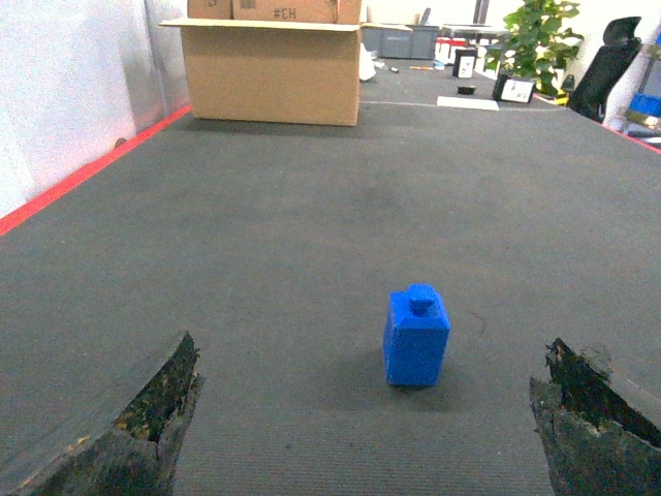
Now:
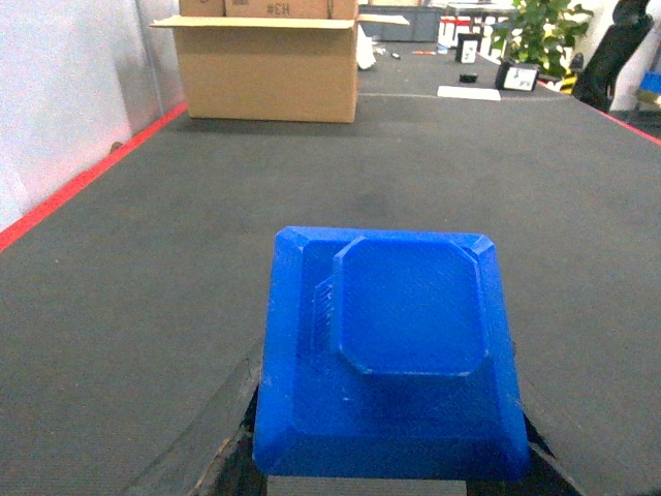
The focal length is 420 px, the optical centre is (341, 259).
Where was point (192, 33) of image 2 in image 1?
[199, 33]
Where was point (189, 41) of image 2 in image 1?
[196, 42]
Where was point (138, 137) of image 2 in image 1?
[143, 135]
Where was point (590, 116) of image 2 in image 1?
[586, 125]
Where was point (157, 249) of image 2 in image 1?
[164, 233]
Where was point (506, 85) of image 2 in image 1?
[504, 96]
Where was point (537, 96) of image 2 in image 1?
[534, 107]
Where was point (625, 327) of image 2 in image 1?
[635, 308]
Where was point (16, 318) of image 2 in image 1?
[21, 293]
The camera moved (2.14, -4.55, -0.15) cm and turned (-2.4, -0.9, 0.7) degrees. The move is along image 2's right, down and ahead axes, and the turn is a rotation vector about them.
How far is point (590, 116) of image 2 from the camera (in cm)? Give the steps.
Match in image 1: (586, 125)
Lens distortion: small
Corrected for the turn = (586, 125) rotated by (2.4, 0.9, -0.7) degrees = (597, 101)
Disparity in y = 101 - 116 = -15 px
Pixels from centre = 101 - 259 = -158 px
Depth = (focal length × move down - pixels from centre × move ahead) / disparity = (420 × (-4.55) - (-158) × (-0.15)) / (-15) = (-1911 - 23.7) / (-15) = -1934.7 / (-15) = 129.0 cm
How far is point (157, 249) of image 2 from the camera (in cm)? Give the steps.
Match in image 1: (164, 233)
Lens distortion: small
Corrected for the turn = (164, 233) rotated by (2.4, 0.9, -0.7) degrees = (171, 218)
Disparity in y = 218 - 249 = -31 px
Pixels from centre = 218 - 259 = -41 px
Depth = (focal length × move down - pixels from centre × move ahead) / disparity = (420 × (-4.55) - (-41) × (-0.15)) / (-31) = (-1911 - 6.15) / (-31) = -1917.15 / (-31) = 61.8 cm
